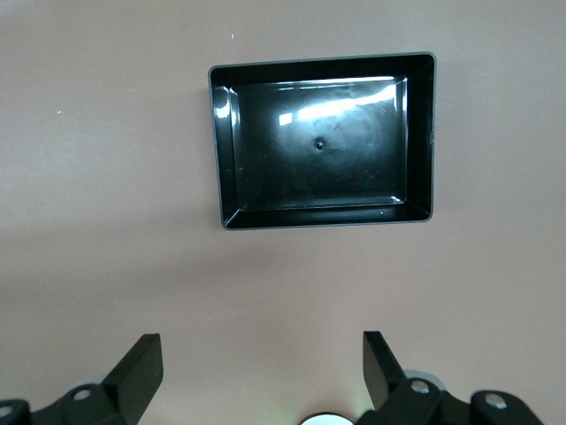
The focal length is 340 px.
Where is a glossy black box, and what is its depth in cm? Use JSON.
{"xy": [323, 139], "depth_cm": 59.5}
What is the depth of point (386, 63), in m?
0.50
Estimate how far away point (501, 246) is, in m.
0.62
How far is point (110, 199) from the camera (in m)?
0.63
